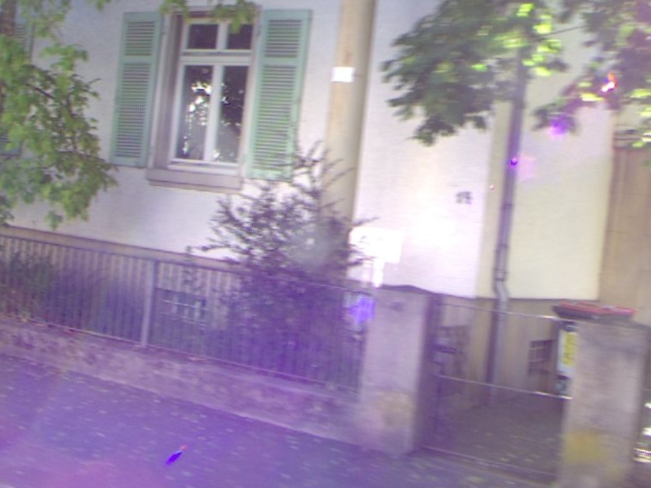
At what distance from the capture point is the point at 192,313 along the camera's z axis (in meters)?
8.54

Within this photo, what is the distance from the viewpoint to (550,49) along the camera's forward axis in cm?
535

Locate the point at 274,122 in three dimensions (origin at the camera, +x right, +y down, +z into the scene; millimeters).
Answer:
(-512, -1229, 9540)

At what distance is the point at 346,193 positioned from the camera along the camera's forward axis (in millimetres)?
7375

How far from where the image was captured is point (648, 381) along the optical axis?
17.9 ft

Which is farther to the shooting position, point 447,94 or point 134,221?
point 134,221

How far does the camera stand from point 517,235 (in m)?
8.84

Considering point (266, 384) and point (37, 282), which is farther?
point (37, 282)

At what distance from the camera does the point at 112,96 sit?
11070mm

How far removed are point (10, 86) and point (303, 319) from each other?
2.92 metres

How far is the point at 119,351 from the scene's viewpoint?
7734 mm

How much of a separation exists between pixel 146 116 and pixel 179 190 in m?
0.96

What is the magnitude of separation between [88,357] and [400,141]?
3.44 metres

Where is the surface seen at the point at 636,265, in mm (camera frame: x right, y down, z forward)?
(3864, 264, 10782)

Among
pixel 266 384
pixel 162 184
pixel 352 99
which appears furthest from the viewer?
pixel 162 184

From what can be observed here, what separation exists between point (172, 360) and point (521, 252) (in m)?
3.64

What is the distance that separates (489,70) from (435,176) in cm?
355

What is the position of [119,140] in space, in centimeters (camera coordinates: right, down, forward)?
(-238, -117, 1084)

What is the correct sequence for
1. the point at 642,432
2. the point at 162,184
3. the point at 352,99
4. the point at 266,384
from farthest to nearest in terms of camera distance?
the point at 162,184, the point at 352,99, the point at 266,384, the point at 642,432

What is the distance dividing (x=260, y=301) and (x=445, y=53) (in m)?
3.08

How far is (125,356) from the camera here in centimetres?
767

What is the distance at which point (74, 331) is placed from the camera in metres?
8.65

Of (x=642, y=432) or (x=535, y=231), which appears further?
(x=535, y=231)
